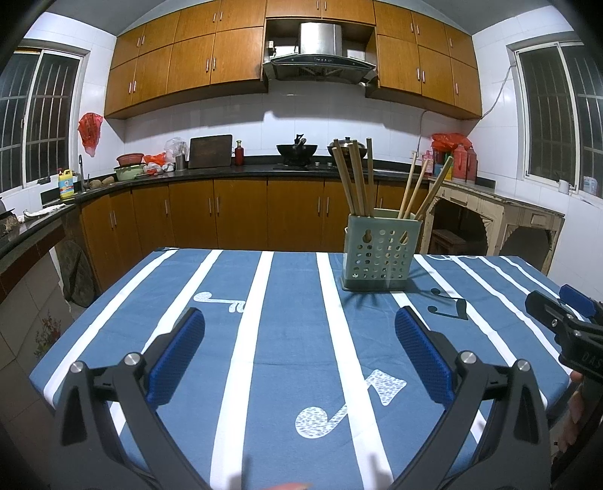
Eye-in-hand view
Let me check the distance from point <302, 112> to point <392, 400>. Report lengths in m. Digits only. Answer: 2.155
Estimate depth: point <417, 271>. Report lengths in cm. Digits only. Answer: 50.3
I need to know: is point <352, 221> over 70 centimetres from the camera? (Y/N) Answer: N.
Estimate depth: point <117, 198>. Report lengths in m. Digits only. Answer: 1.312
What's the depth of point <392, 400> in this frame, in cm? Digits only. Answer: 20.3
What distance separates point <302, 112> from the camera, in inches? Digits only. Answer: 73.0
